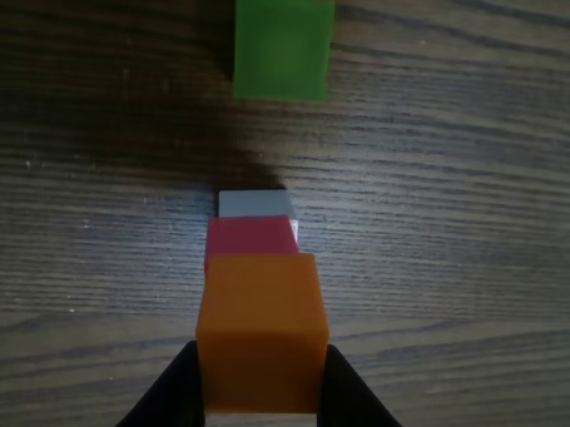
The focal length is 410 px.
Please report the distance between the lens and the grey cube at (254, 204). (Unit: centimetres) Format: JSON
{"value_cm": 14.7}
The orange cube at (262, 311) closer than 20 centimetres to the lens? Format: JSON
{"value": true}
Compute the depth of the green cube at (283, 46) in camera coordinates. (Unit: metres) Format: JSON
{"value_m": 0.107}
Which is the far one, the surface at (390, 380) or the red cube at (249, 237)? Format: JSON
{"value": "surface at (390, 380)"}
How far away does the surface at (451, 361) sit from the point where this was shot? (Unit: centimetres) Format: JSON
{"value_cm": 20.8}
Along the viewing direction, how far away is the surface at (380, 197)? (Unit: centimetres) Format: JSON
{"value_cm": 16.3}
